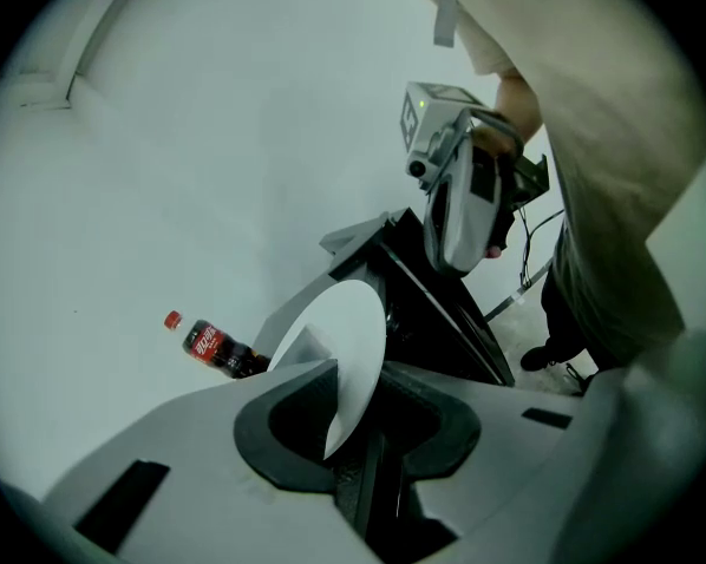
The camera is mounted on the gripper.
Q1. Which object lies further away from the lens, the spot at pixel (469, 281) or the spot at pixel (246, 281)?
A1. the spot at pixel (469, 281)

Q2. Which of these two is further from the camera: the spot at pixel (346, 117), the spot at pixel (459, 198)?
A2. the spot at pixel (346, 117)

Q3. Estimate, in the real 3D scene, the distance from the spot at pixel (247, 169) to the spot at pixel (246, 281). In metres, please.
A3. 0.391 metres

